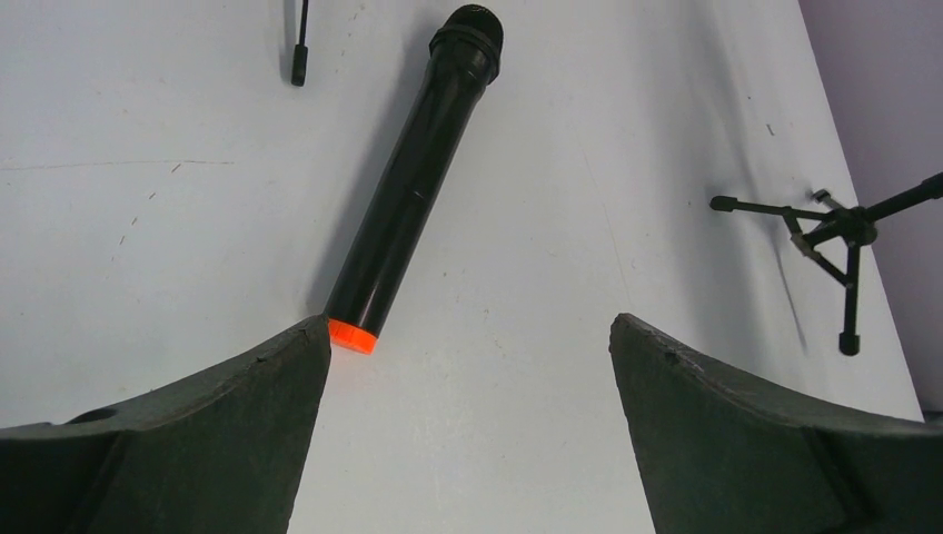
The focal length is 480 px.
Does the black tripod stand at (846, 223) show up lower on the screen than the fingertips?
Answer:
No.
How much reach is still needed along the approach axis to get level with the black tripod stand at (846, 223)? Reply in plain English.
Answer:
0.223 m.
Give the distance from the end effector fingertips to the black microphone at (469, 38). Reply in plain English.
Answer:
Distance is 0.230 m.
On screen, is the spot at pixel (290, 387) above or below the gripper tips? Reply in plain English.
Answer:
In the photo, the spot at pixel (290, 387) is below the gripper tips.
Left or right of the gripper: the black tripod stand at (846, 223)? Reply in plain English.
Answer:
Hmm, right.
